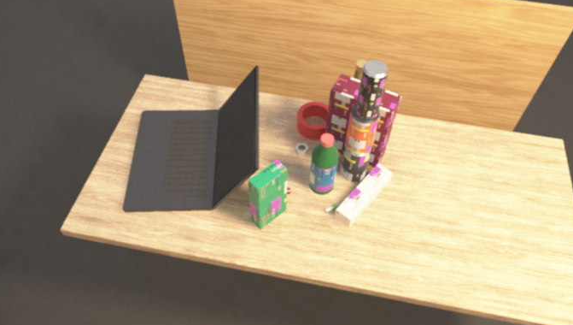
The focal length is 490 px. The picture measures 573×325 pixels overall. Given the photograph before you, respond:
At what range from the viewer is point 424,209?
48.81 inches

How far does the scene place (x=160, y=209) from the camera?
47.76 inches

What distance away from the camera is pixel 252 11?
5.353 ft

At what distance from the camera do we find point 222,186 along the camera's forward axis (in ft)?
3.952

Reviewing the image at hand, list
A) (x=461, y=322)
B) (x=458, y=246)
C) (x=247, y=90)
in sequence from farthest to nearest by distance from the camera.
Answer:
(x=461, y=322) > (x=247, y=90) > (x=458, y=246)

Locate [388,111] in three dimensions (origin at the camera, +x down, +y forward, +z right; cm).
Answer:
(-11.9, 113.4, 24.0)

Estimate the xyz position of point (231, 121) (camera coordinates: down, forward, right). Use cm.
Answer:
(-11.1, 129.6, -14.6)

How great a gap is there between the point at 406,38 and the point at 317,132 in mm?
519

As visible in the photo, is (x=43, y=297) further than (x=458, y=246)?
Yes

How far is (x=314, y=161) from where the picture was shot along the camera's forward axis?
1.164 metres

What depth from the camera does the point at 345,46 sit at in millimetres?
1673

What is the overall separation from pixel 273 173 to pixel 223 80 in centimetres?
94.5

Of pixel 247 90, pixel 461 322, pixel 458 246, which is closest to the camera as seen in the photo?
pixel 458 246

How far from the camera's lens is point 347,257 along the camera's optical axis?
1.157 m

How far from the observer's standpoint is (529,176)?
4.284 feet

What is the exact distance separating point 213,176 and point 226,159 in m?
0.069

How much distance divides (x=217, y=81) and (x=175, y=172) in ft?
2.451

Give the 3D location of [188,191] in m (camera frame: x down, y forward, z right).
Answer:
(0.073, 1.244, -0.251)

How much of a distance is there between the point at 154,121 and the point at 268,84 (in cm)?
62.5

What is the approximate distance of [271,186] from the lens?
1.088 metres

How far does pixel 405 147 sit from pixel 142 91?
0.797 m

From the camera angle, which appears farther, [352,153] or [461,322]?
[461,322]
